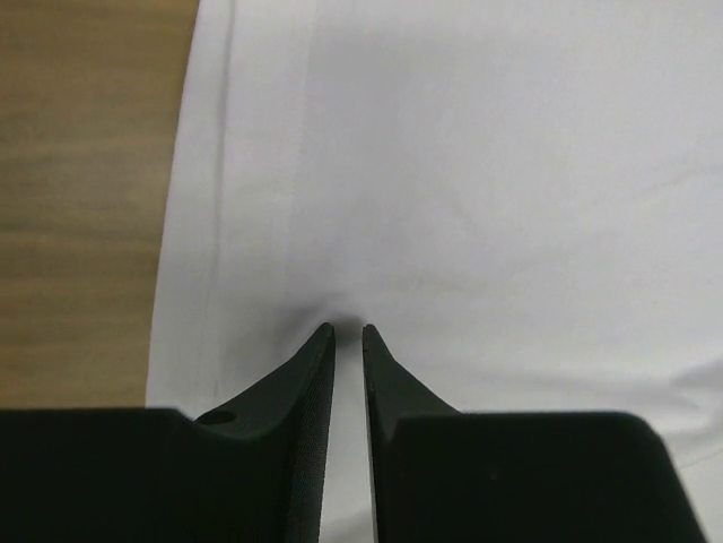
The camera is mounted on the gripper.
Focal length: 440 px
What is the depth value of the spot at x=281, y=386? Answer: approximately 9.0 cm
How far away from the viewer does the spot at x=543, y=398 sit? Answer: approximately 17.8 cm
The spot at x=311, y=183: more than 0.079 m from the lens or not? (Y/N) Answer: Y
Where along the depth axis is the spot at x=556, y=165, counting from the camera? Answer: approximately 15.4 cm
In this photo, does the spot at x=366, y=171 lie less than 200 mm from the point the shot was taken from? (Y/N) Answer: Y
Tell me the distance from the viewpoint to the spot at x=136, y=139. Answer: approximately 12.5 cm
